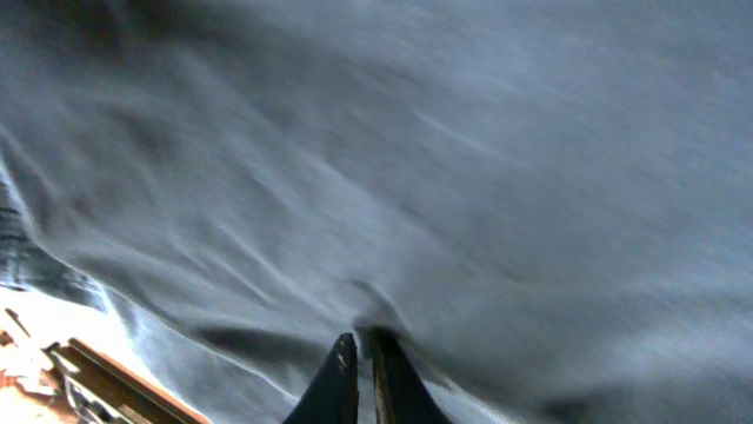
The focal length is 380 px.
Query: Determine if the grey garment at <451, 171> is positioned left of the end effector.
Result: Nope
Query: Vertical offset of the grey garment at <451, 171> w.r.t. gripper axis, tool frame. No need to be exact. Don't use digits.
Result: Five centimetres up
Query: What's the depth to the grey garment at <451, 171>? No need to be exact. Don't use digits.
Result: Seven centimetres
